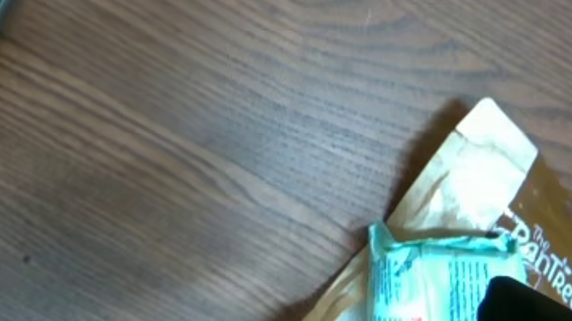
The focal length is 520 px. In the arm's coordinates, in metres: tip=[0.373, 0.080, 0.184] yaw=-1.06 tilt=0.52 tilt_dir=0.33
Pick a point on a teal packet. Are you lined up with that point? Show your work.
Teal packet: pixel (430, 273)
Going straight down, the gripper lands at: (191, 194)
Error right in the image ≈ 0.114 m
Error up in the image ≈ -0.034 m
Image right, in the arm's axes = (cos(yaw), sin(yaw)) = (cos(-1.06), sin(-1.06)) = (0.489, -0.872)
Image up, in the arm's axes = (-sin(yaw), cos(yaw)) = (0.872, 0.489)
Move = error right · image right + error up · image up = 0.114 · (0.489, -0.872) + (-0.034) · (0.872, 0.489) = (0.026, -0.116) m
Goal = tip + move = (0.373, 0.080) + (0.026, -0.116) = (0.399, -0.036) m
Length of the move = √(0.026² + (-0.116)²) = 0.119 m
Lined up (within 0.02 m)? 0.119 ≥ 0.02, so no
